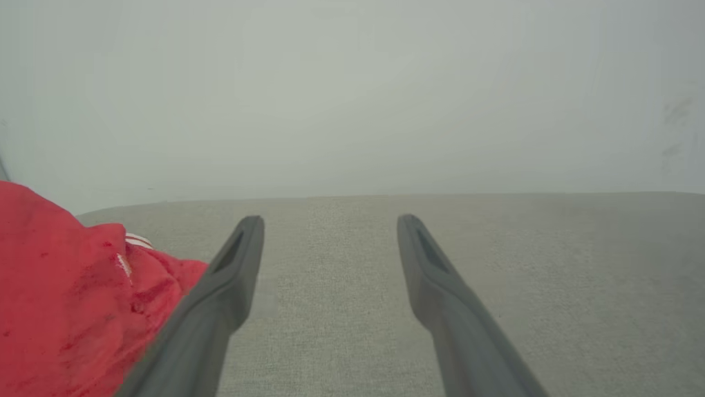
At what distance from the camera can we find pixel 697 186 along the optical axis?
0.790m

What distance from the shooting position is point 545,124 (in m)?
0.686

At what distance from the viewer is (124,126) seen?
24.09 inches

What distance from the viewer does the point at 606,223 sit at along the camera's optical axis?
438 millimetres

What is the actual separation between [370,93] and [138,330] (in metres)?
0.521

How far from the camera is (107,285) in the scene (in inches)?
9.42

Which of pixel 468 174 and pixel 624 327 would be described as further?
pixel 468 174

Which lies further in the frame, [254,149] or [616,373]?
[254,149]

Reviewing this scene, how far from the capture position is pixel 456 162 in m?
0.703

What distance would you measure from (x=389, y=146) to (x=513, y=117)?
25.2 centimetres

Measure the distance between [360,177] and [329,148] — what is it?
0.089m

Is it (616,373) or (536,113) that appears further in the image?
(536,113)

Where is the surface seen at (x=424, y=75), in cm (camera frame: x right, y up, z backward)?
(12.9, 22.5, -62.2)

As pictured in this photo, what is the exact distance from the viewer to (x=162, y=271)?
0.914 ft

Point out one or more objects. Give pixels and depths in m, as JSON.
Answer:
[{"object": "garment", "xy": [5, 323], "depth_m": 0.190}]

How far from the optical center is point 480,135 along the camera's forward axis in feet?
2.239

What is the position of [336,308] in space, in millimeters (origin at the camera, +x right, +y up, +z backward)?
(-14, -93, -285)

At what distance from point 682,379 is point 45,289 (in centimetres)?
45.2
